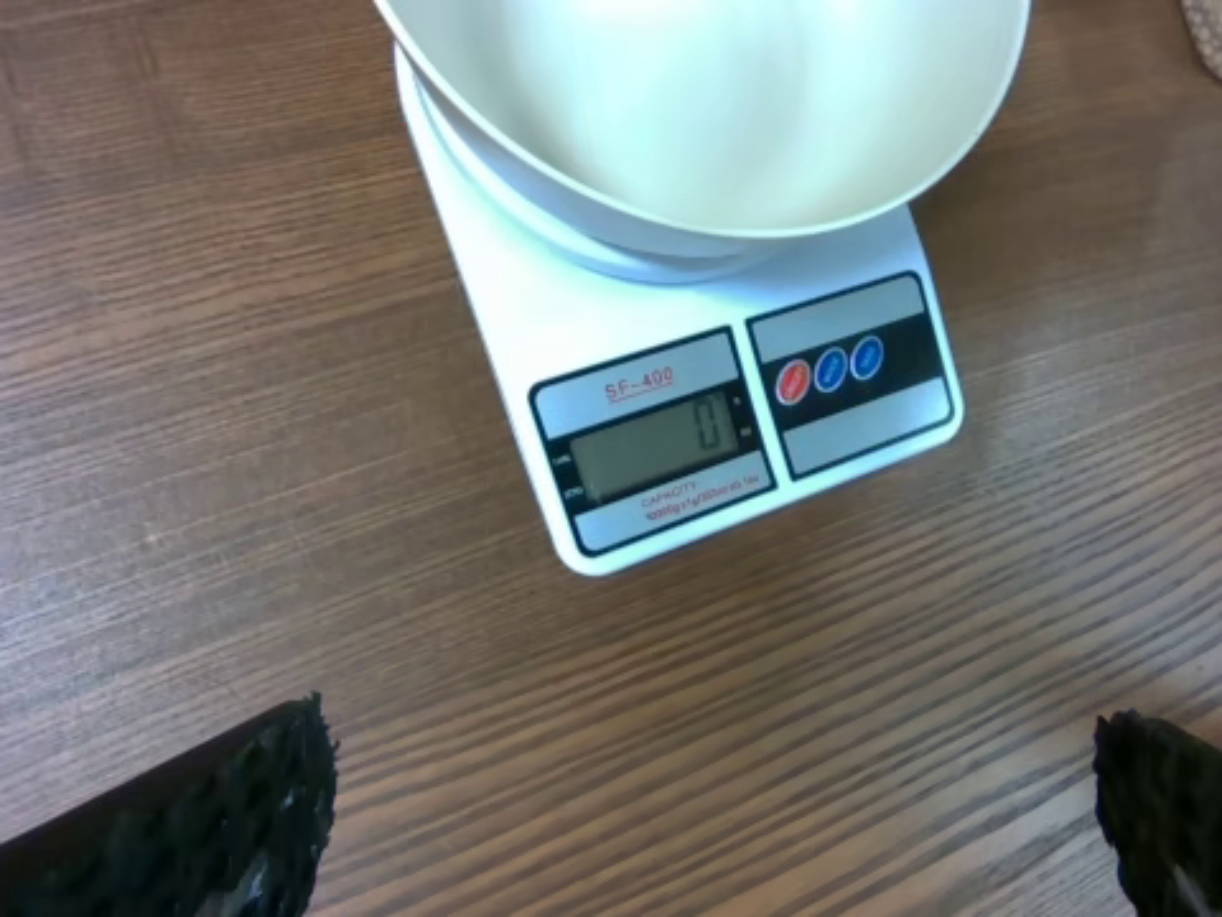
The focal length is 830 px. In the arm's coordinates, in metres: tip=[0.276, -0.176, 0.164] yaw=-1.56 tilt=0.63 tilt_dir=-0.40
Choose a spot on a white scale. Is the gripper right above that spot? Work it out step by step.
White scale: pixel (719, 393)
Going straight down, the gripper lands at: (576, 623)
Offset right in the image ~ 0.041 m
Offset up in the image ~ 0.074 m
Image right, in the arm's axes = (cos(yaw), sin(yaw)) = (cos(-1.56), sin(-1.56)) = (0.011, -1.000)
Image up, in the arm's axes = (-sin(yaw), cos(yaw)) = (1.000, 0.011)
Move = offset right * image right + offset up * image up = 0.041 * (0.011, -1.000) + 0.074 * (1.000, 0.011) = (0.074, -0.040) m
New position = tip + move = (0.276, -0.176) + (0.074, -0.040) = (0.350, -0.216) m
Length of the move = sqrt(0.074**2 + (-0.040)**2) = 0.084 m
Lined up (within 0.02 m)? 0.084 >= 0.02, so no
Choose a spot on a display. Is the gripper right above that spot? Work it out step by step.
Display: pixel (678, 436)
Going straight down, the gripper lands at: (576, 623)
Offset right in the image ~ 0.028 m
Offset up in the image ~ 0.060 m
Image right, in the arm's axes = (cos(yaw), sin(yaw)) = (cos(-1.56), sin(-1.56)) = (0.011, -1.000)
Image up, in the arm's axes = (-sin(yaw), cos(yaw)) = (1.000, 0.011)
Move = offset right * image right + offset up * image up = 0.028 * (0.011, -1.000) + 0.060 * (1.000, 0.011) = (0.060, -0.027) m
New position = tip + move = (0.276, -0.176) + (0.060, -0.027) = (0.336, -0.203) m
Length of the move = sqrt(0.060**2 + (-0.027)**2) = 0.066 m
Lined up (within 0.02 m)? 0.066 >= 0.02, so no
